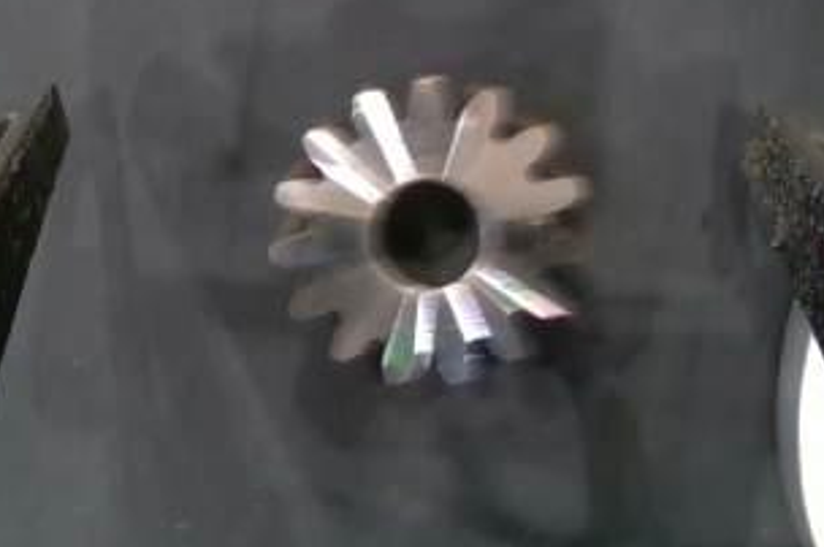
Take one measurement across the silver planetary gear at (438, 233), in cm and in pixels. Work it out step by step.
Physical size ≈ 3.8 cm
Opposite edges: (288, 209), (563, 253)
Apparent size = √((563 - 288)² + (253 - 209)²) = 278 px
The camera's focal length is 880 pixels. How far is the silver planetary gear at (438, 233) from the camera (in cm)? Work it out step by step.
Distance = focal length · physical size / apparent size = 880 · 3.8 / 278 = 12.0 cm
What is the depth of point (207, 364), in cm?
14.7
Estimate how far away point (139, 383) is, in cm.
14.8
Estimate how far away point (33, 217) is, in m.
0.114
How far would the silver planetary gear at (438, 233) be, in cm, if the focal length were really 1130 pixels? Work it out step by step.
Distance = focal length · physical size / apparent size = 1130 · 3.8 / 278 = 15.4 cm
